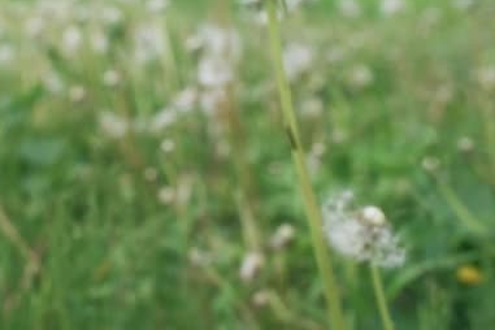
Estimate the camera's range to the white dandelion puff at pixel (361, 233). 61.3 centimeters
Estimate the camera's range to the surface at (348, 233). 61.7 centimeters
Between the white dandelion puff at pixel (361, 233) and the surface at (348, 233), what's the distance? 0.6 centimeters
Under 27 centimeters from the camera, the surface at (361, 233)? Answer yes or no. No
